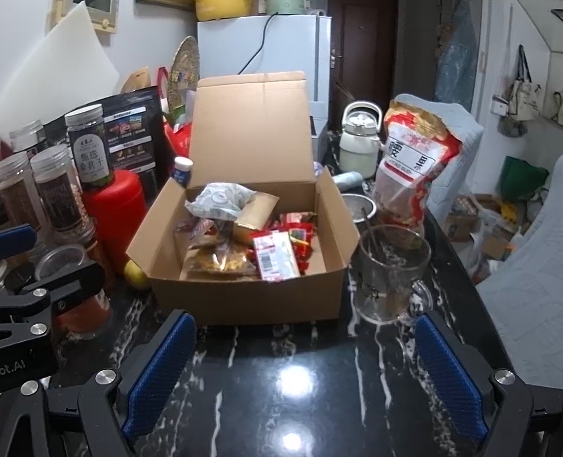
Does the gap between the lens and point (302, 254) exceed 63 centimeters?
No
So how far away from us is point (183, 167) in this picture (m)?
Close to 0.505 meters.
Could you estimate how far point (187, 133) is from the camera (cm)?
Close to 67.4 centimeters.
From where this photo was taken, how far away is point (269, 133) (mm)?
Its depth is about 551 millimeters.
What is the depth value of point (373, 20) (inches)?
It's about 120.7 inches away.
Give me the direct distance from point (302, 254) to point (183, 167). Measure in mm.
That's roughly 253 millimeters.
